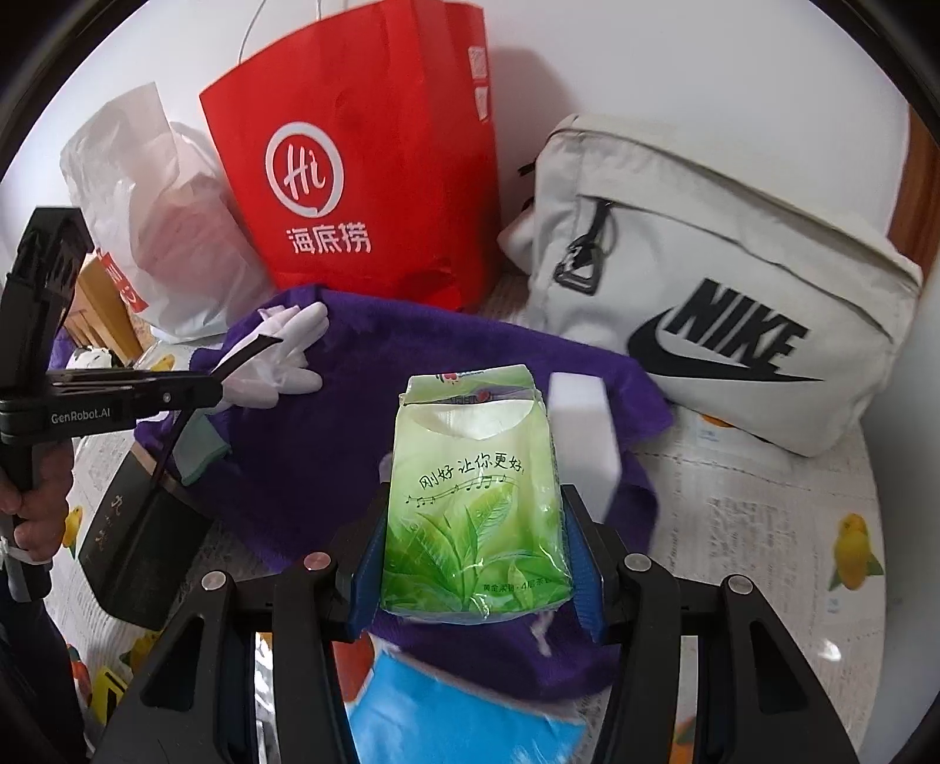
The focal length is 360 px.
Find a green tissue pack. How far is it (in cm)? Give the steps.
Position in the image: (474, 505)
Opposite edges: (388, 506), (560, 488)
Size in the image = sqrt((560 - 388)^2 + (506 - 488)^2) = 173 px
True size: about 5.1 cm
Depth = focal length * true size / size in the image = 360 * 5.1 / 173 = 10.6 cm
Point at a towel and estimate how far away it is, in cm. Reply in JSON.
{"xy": [329, 447], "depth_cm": 24.1}
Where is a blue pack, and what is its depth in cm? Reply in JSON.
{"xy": [459, 710], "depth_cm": 9.6}
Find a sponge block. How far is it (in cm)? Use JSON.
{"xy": [581, 434], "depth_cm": 15.6}
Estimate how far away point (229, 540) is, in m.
0.200
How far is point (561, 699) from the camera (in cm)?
12.0
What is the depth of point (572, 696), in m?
0.122
